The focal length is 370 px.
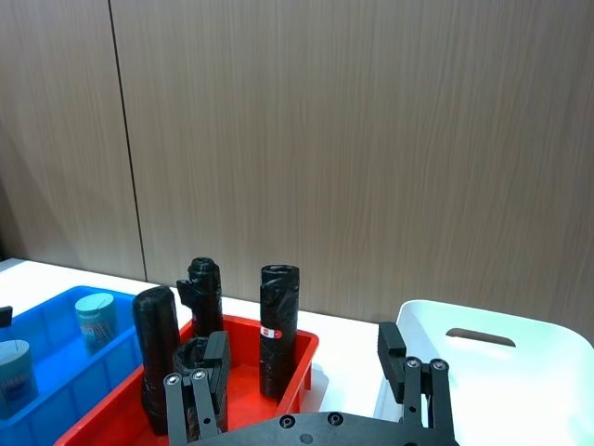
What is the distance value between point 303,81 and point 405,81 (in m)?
0.143

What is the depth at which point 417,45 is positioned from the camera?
47.6 cm

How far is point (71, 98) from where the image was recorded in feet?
2.185

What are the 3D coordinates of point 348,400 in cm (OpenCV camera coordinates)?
(6.7, 22.1, 45.6)

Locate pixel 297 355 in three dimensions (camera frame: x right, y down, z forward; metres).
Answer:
(0.003, 0.166, 0.460)

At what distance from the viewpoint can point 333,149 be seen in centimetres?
55.1

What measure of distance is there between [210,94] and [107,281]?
1.460 ft

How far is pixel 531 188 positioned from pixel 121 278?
29.57 inches

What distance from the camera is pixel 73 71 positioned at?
2.117 ft

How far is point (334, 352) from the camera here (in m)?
0.544

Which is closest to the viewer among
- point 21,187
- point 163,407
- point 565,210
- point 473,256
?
point 163,407

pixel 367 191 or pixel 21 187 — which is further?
pixel 21 187

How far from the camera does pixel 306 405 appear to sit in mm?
446

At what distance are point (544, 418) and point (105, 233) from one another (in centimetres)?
77.3

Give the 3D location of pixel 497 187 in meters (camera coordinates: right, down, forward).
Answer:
(0.277, -0.050, 0.496)

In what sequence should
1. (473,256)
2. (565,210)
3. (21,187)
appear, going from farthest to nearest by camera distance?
(21,187) → (473,256) → (565,210)

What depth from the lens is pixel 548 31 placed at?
1.406 feet

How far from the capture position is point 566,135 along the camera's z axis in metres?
0.453

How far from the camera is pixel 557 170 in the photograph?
0.468m

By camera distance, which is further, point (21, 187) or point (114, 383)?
point (21, 187)

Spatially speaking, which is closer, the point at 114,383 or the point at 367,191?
the point at 114,383

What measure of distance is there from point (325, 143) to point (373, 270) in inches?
8.52

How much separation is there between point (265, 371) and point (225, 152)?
1.151 feet
